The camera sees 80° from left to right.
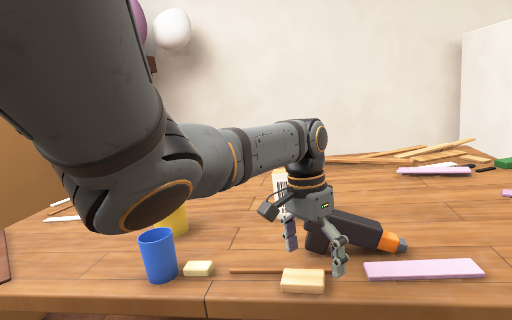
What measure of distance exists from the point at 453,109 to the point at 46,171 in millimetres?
2812

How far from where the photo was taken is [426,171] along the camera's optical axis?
1.06m

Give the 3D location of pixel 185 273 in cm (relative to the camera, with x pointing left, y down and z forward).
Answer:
(15.1, 24.4, 65.5)

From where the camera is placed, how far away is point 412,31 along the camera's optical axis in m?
2.21

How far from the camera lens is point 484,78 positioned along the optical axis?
181.5 cm

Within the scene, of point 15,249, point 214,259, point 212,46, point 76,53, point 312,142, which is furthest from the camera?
point 212,46

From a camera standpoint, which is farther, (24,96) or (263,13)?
(263,13)

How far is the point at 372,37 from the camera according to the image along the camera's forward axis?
2266 millimetres

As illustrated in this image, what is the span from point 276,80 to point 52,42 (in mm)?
2468

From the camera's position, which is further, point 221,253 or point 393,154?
point 393,154

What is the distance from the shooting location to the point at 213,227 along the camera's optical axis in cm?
88.7

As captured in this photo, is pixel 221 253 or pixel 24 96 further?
pixel 221 253

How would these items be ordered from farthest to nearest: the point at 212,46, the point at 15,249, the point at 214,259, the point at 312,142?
the point at 212,46
the point at 15,249
the point at 214,259
the point at 312,142

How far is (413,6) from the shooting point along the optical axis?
2168 mm

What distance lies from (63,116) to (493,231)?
2.781 feet

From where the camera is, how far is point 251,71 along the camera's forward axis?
8.173 ft

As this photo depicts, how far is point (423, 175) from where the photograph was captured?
108.8cm

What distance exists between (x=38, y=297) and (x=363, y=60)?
2345 mm

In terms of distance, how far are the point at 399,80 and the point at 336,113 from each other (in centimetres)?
51.4

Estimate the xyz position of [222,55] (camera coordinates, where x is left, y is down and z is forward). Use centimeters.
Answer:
(27.5, -85.7, 250.2)

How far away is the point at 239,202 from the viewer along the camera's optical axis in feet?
3.47

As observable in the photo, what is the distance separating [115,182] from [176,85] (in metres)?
2.62

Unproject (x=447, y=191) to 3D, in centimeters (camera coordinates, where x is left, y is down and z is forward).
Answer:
(-58.1, 9.6, 92.7)
